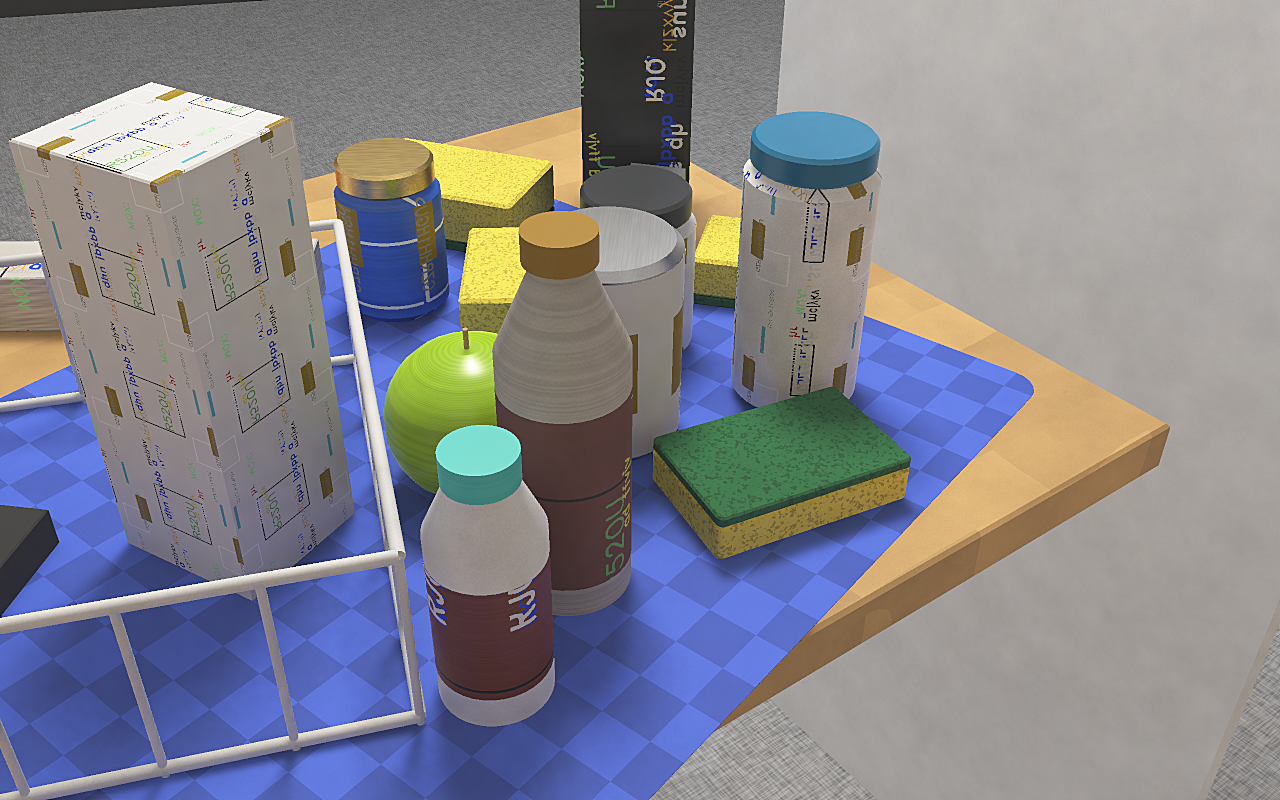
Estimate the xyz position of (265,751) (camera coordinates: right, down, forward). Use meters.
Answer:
(-0.142, 0.134, 0.476)

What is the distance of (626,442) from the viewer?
509 mm

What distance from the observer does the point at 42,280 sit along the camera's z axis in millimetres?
709

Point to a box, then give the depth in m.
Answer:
(194, 324), 0.469 m

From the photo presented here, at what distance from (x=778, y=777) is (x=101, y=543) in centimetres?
103.7

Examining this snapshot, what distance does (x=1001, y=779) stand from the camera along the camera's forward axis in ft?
4.05

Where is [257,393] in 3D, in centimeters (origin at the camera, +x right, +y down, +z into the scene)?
(-15.6, -0.3, 51.1)

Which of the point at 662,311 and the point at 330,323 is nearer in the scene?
the point at 662,311

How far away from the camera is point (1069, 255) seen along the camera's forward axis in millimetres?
954

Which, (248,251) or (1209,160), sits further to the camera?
(1209,160)

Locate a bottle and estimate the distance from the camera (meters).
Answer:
(488,581), 0.449 meters

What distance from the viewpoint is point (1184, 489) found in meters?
0.94

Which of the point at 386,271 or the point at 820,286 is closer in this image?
the point at 820,286

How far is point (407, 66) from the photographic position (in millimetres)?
3339

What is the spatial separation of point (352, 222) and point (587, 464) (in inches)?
10.90

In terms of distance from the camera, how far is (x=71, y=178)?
45.7cm

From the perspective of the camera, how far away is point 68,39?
11.439ft

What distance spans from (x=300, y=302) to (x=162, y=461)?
89mm

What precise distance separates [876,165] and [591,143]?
0.796 ft
